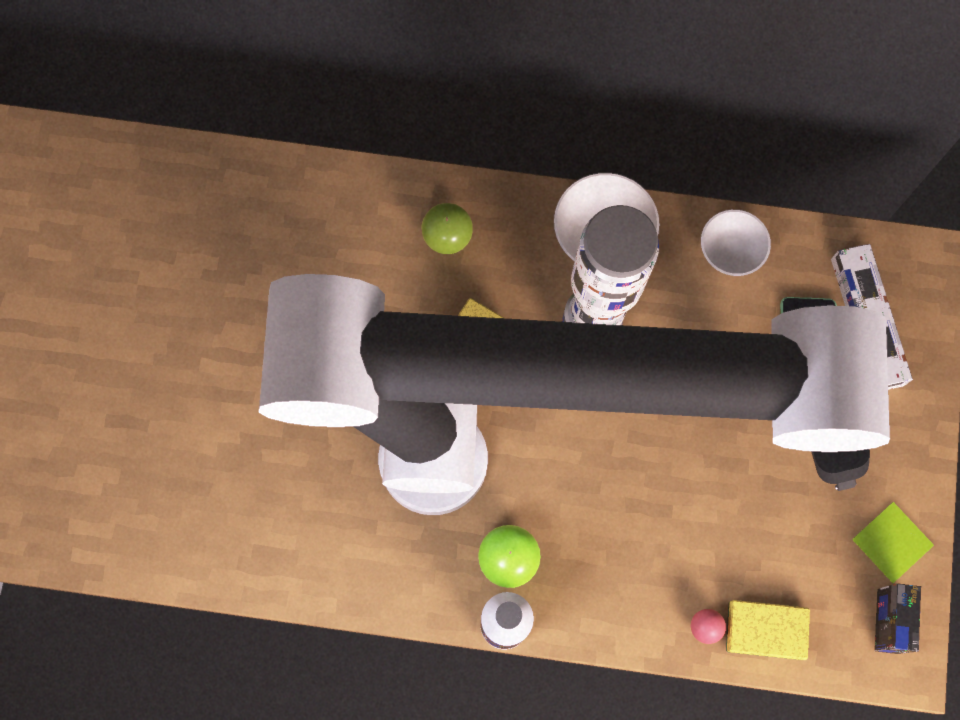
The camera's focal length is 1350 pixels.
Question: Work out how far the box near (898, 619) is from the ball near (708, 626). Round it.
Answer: They're about 0.2m apart.

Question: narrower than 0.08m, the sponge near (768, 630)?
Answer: yes

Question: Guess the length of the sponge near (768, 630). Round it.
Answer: It comes to about 0.1m.

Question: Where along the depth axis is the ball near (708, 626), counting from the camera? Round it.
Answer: 1.7m, roughly.

